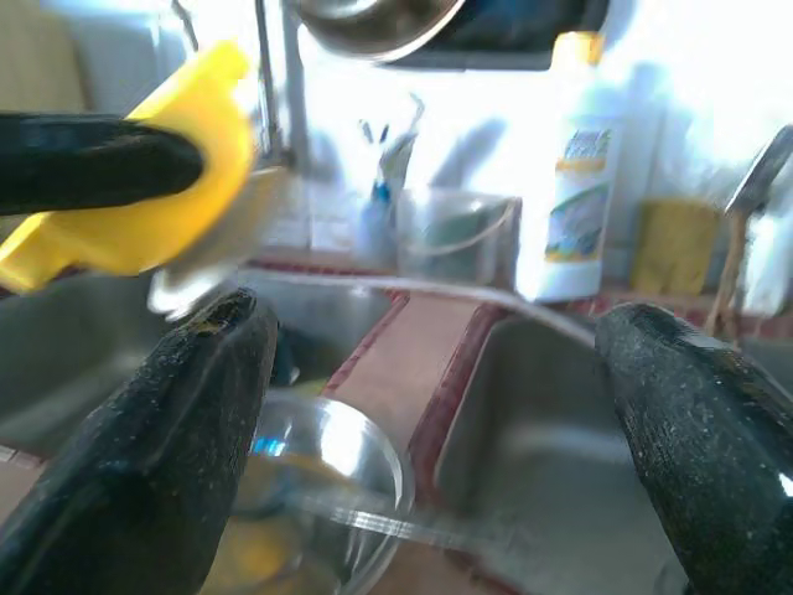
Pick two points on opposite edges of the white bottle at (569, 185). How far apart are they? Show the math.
Physical size ≈ 22.7 cm
Opposite edges: (554, 301), (591, 34)
Size in pixels = √((591 − 554)² + (301 − 34)²) = 270 px
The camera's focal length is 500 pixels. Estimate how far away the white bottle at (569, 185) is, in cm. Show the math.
Depth = focal length × physical size ÷ size in pixels = 500 × 22.7 ÷ 270 = 42.0 cm
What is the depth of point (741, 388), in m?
0.065
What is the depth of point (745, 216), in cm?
41.0
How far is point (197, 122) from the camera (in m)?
0.170
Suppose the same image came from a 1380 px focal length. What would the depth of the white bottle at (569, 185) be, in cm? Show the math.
Depth = focal length × physical size ÷ size in pixels = 1380 × 22.7 ÷ 270 = 116.0 cm
